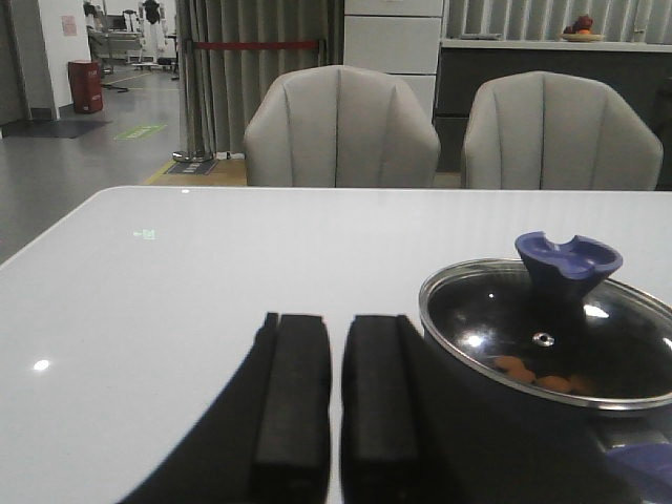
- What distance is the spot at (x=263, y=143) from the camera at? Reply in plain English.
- The spot at (x=263, y=143) sits about 1.251 meters away.
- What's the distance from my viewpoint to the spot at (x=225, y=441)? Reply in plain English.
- About 0.073 meters.
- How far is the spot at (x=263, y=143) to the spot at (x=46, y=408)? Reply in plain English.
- Looks like 0.942 meters.
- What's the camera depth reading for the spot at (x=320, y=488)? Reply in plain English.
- Around 0.074 meters.
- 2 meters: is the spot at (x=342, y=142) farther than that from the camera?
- no
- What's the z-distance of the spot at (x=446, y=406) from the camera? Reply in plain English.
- 0.081 meters, roughly.
